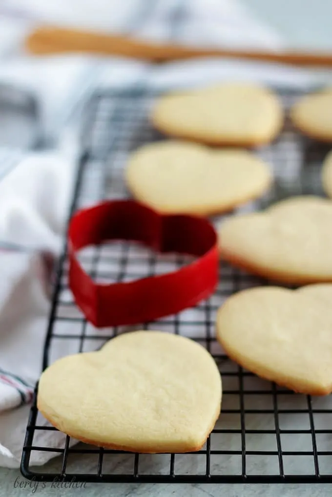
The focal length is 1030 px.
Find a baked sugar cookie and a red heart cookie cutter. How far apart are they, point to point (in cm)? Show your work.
Baked sugar cookie: at (135, 393), depth ≈ 43.6 cm
Red heart cookie cutter: at (147, 288), depth ≈ 48.7 cm
Offset across the image ≈ 4.3 cm
Depth offset = 48.7 − 43.6 = 5.1 cm
Total distance = √(offset across the image² + depth offset²) = √(4.3² + 5.1²) = 6.7 cm
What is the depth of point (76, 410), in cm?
42.8
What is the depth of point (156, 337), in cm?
46.6
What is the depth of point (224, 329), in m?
0.476
